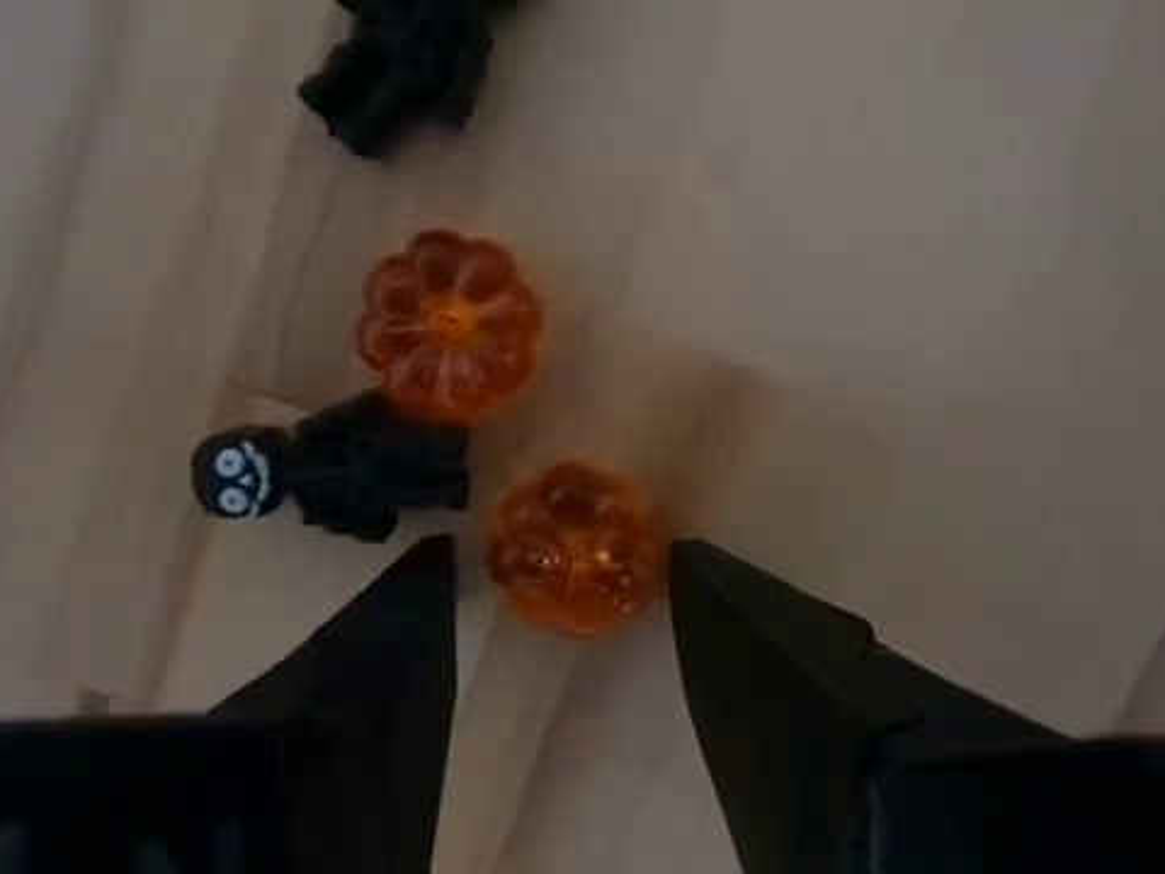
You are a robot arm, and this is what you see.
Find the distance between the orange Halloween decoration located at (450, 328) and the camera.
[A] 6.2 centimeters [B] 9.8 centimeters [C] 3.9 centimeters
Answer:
[B] 9.8 centimeters
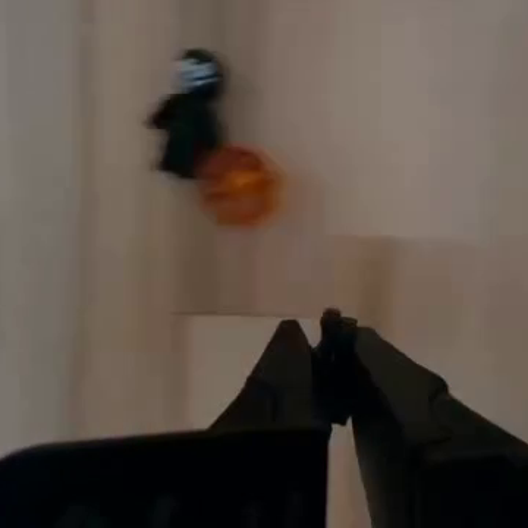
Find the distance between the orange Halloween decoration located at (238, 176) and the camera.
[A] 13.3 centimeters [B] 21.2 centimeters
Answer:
[A] 13.3 centimeters
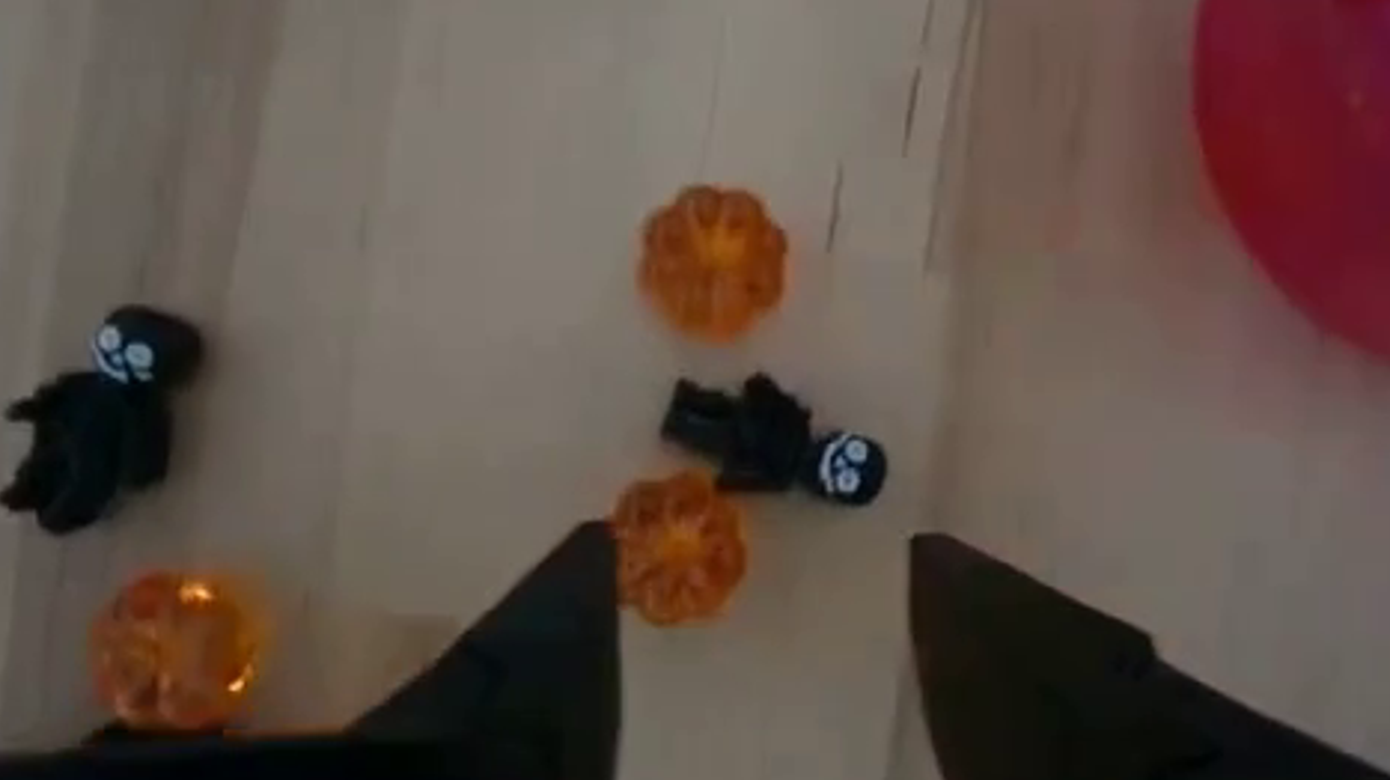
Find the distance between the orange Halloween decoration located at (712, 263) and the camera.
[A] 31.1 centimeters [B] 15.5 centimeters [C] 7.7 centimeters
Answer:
[B] 15.5 centimeters
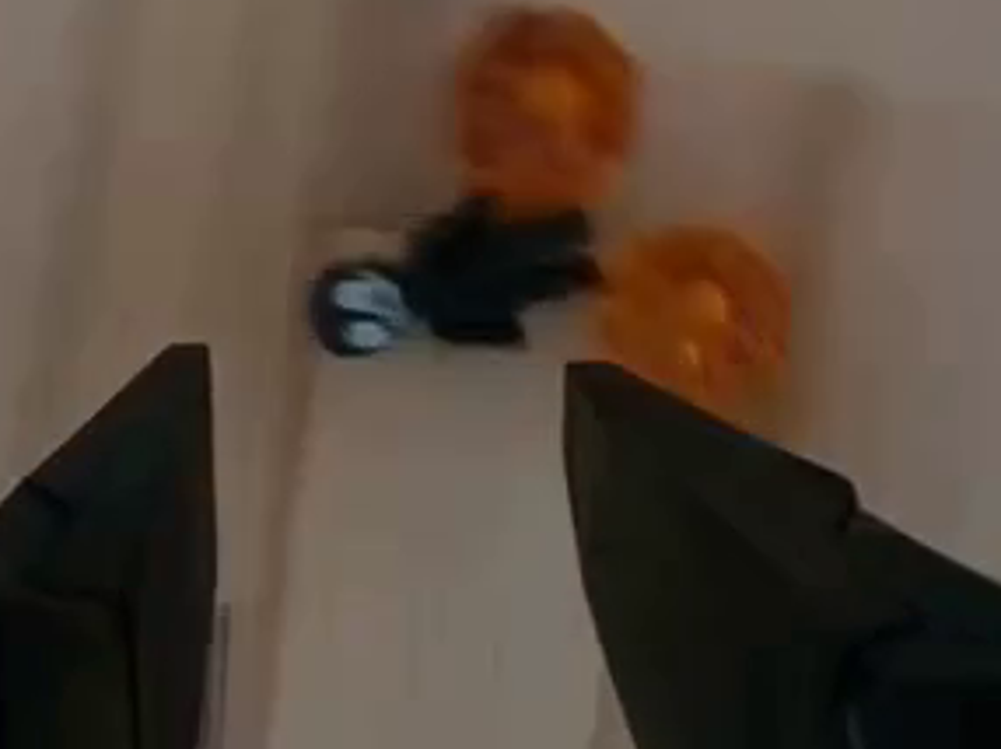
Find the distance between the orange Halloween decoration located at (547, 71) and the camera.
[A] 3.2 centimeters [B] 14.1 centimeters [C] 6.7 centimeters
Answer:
[B] 14.1 centimeters
